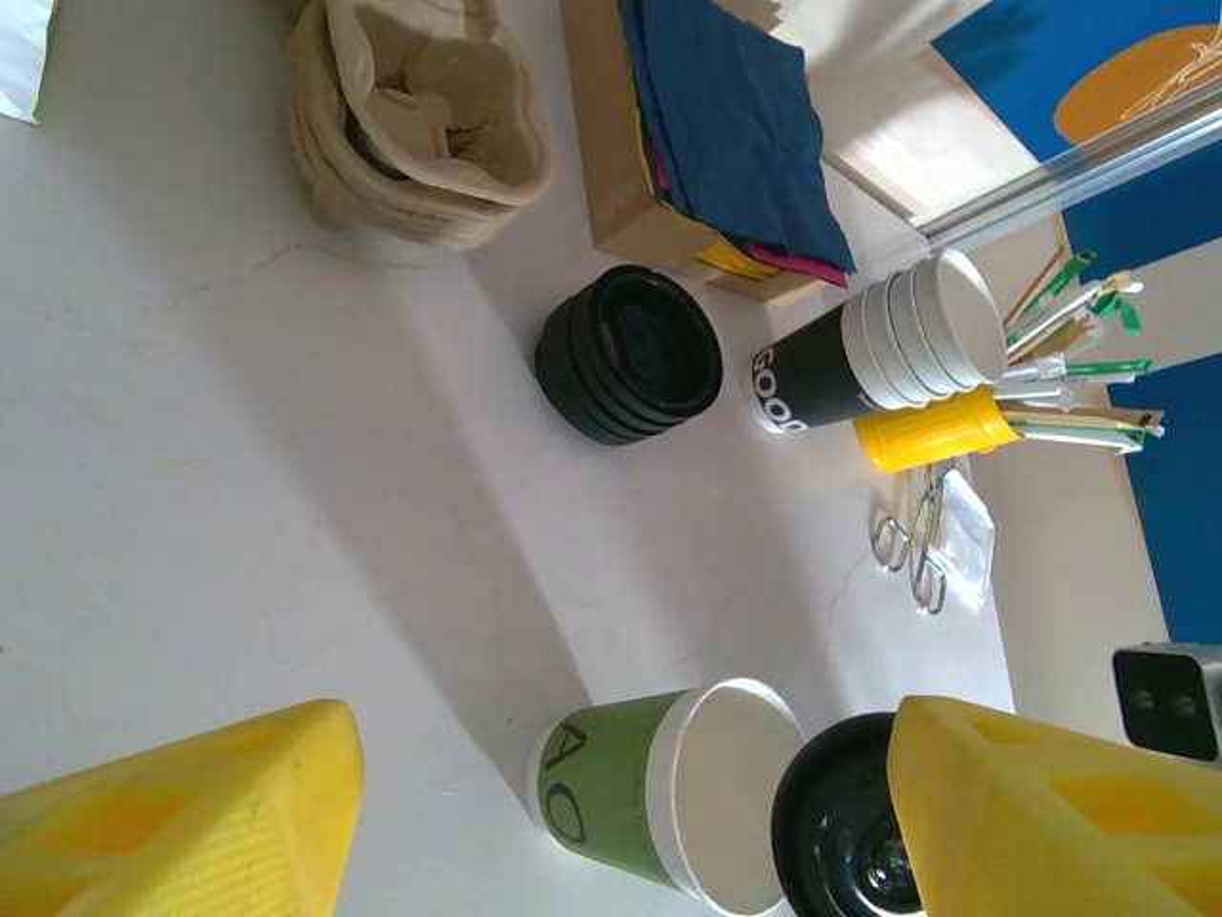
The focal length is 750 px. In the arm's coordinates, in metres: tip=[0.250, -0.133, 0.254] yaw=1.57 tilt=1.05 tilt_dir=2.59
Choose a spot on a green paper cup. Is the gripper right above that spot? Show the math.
Green paper cup: pixel (655, 788)
Going straight down, the gripper lands at: (157, 753)
Gap right in the picture ≈ 0.143 m
Gap up in the picture ≈ -0.013 m
Picture right, in the arm's axes = (cos(yaw), sin(yaw)) = (cos(1.57), sin(1.57)) = (0.001, 1.000)
Picture up, in the arm's axes = (-sin(yaw), cos(yaw)) = (-1.000, 0.001)
Move = gap right × picture right + gap up × picture up = 0.143 × (0.001, 1.000) + (-0.013) × (-1.000, 0.001) = (0.013, 0.143) m
New position = tip + move = (0.250, -0.133) + (0.013, 0.143) = (0.263, 0.010) m
Length of the move = √(0.013² + 0.143²) = 0.144 m
Lined up (within 0.02 m)? 0.144 ≥ 0.02, so no
